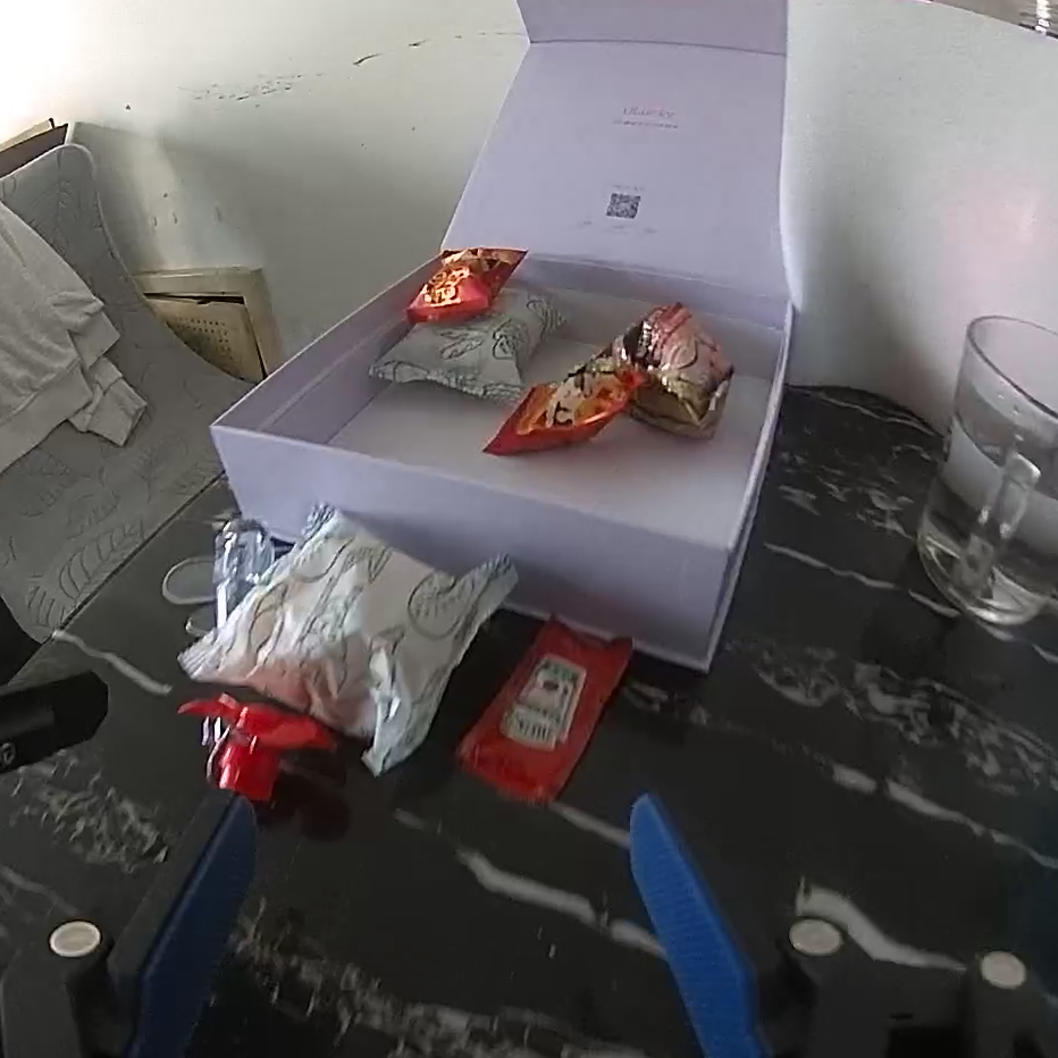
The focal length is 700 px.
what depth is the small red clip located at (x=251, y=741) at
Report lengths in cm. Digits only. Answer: 22.4
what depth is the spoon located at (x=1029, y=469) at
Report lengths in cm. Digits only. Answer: 17.2
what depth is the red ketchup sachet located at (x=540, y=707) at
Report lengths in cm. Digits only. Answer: 23.6
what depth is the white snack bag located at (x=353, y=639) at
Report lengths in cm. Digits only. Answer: 22.1
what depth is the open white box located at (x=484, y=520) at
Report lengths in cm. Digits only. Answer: 24.8
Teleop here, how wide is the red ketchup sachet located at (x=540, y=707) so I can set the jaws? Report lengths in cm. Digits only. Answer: 3.5
